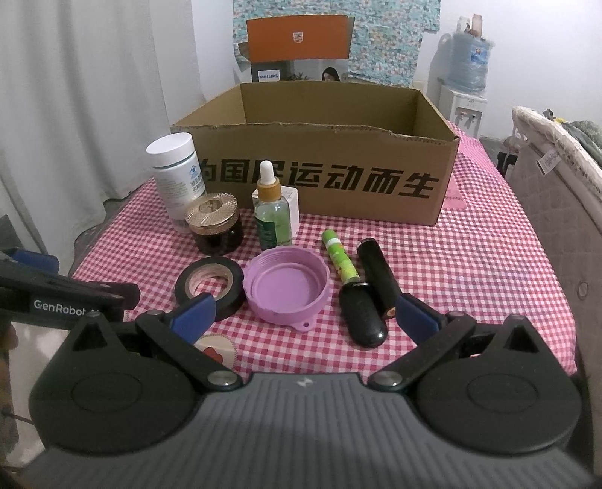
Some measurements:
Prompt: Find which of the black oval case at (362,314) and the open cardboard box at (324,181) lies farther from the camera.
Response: The open cardboard box.

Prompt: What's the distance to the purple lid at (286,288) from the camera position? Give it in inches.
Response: 9.9 inches.

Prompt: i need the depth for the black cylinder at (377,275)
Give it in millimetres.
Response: 239 millimetres.

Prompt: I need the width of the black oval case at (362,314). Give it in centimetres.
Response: 2.8 centimetres.

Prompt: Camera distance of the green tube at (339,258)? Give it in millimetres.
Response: 261 millimetres.

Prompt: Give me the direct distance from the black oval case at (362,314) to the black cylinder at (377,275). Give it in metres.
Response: 0.041 metres.

